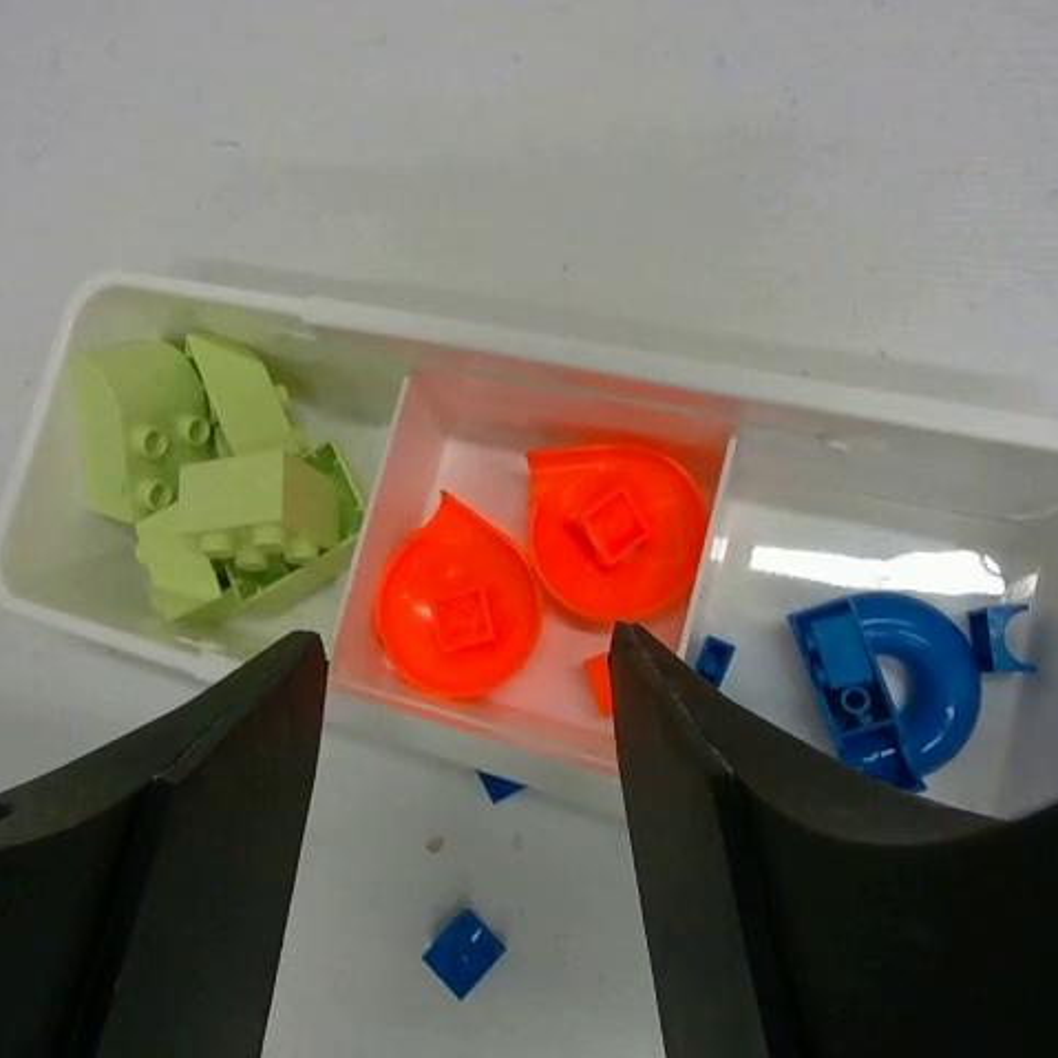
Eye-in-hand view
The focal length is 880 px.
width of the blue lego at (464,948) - 2 cm
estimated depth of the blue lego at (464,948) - 24 cm
